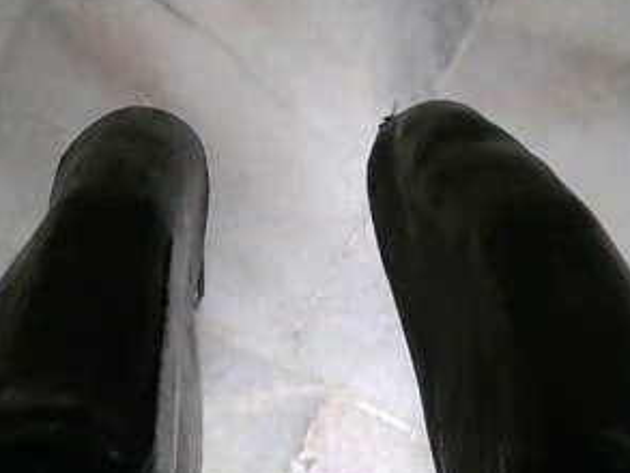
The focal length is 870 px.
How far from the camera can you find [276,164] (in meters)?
0.64

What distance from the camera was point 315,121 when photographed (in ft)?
2.11

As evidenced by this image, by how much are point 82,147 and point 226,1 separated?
547mm

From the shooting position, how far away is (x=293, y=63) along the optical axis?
63.4cm

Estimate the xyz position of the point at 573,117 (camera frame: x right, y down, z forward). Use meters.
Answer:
(0.195, -0.091, 0.667)

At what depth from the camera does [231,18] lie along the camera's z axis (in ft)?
2.04

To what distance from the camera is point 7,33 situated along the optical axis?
1.978 feet

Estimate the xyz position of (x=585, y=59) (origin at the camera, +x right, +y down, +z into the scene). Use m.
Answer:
(0.203, -0.134, 0.662)

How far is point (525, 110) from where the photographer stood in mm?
661

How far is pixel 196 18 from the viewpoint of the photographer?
0.62 m

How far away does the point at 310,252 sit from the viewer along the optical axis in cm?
65.7

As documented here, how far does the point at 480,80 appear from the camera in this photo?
653 millimetres

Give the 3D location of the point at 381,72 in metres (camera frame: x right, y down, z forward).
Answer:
(0.048, -0.122, 0.642)

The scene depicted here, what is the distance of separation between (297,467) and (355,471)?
4.7 centimetres
